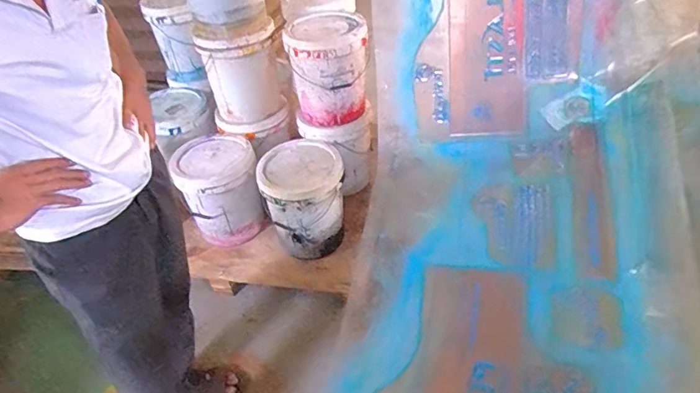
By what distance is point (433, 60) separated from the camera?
89.0 centimetres

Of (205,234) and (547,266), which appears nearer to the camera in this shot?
(547,266)

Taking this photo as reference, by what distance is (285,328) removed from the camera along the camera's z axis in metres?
1.758

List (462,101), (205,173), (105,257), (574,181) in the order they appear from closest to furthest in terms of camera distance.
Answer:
(574,181), (462,101), (105,257), (205,173)

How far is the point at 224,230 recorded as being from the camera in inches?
71.96

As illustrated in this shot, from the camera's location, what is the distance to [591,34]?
825 millimetres

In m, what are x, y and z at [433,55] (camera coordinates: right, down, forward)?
(0.152, -0.258, 0.889)

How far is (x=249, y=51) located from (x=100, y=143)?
36.01 inches

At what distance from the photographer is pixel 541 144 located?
832mm

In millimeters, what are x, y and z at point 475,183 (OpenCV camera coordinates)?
(214, -22, 833)

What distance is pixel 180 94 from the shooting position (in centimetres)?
214.3

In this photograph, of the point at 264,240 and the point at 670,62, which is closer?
the point at 670,62

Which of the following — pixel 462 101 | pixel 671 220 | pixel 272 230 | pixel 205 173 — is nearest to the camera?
pixel 671 220

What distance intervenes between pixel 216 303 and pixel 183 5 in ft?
3.896

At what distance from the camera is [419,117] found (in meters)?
0.900

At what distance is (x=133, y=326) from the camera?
45.95 inches

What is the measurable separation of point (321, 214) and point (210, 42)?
70.9 cm

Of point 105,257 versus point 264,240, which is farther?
point 264,240

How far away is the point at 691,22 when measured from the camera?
0.779 m

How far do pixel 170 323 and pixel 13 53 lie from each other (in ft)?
2.351

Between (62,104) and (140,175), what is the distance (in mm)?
187

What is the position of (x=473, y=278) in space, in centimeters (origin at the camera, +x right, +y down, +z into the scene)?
(18.8, 12.5, 74.3)

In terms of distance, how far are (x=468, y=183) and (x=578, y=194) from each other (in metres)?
0.172
